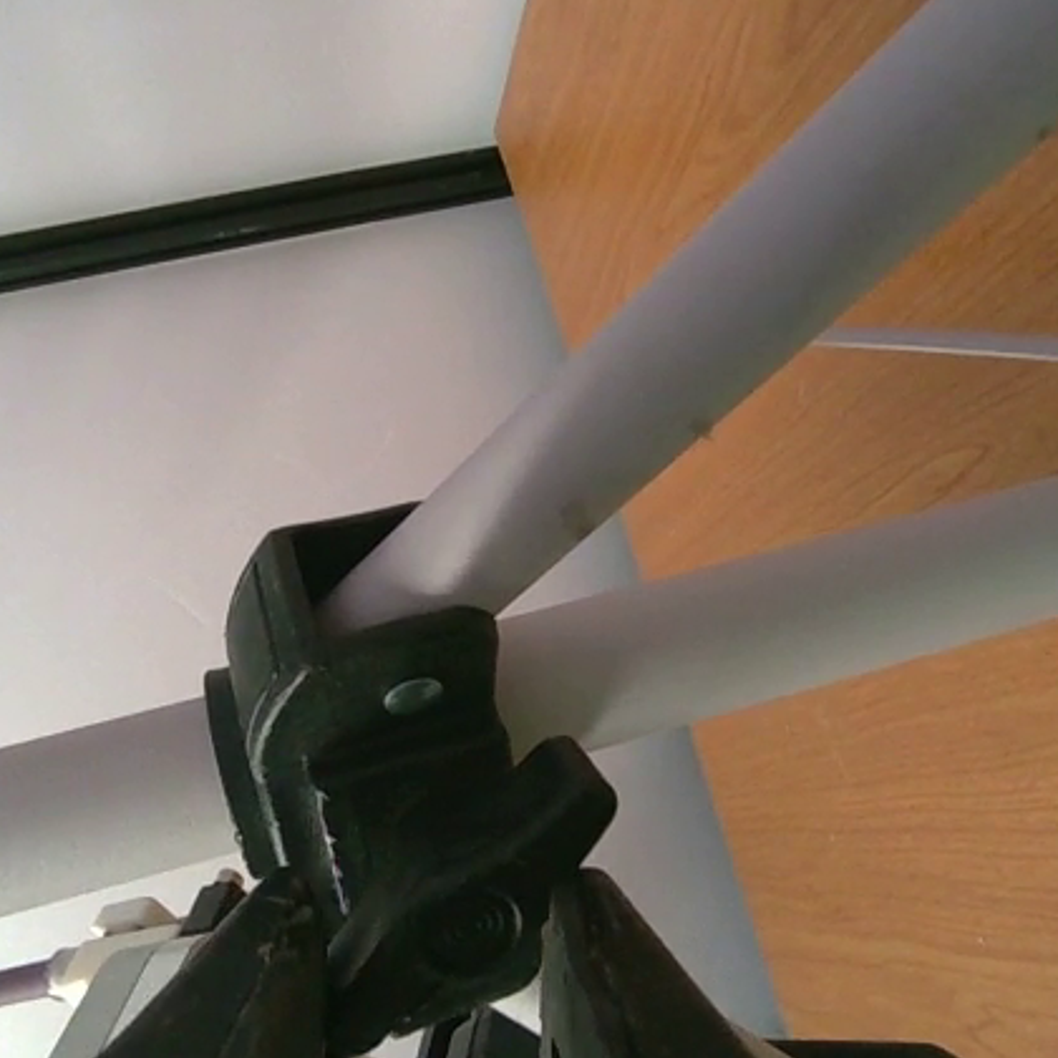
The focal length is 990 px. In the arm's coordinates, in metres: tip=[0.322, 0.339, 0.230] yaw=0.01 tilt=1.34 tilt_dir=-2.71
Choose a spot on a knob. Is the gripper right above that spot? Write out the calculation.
Knob: pixel (469, 940)
Spot straight below the gripper: (444, 905)
Offset right in the image ≈ 0.006 m
Offset up in the image ≈ 0.005 m, after correcting for the viewing angle (in raw pixels, the point is below the landing spot)
Image right, in the arm's axes = (cos(yaw), sin(yaw)) = (cos(0.01), sin(0.01)) = (1.000, 0.010)
Image up, in the arm's axes = (-sin(yaw), cos(yaw)) = (-0.010, 1.000)
Move = offset right * image right + offset up * image up = 0.006 * (1.000, 0.010) + 0.005 * (-0.010, 1.000) = (0.006, 0.005) m
Target = tip + move = (0.322, 0.339) + (0.006, 0.005) = (0.328, 0.344) m
Distance to move = sqrt(0.006^2 + 0.005^2) = 0.008 m
Lined up (within 0.02 m)? 0.008 < 0.02, so yes
